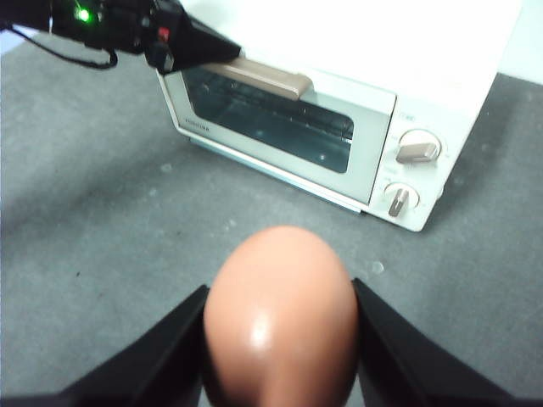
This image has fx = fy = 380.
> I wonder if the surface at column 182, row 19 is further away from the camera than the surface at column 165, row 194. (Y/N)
N.
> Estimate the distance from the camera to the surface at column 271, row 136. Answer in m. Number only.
0.464
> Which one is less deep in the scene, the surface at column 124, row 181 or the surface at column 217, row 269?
surface at column 217, row 269
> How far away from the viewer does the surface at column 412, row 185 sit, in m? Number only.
0.390
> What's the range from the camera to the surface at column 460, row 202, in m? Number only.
0.499
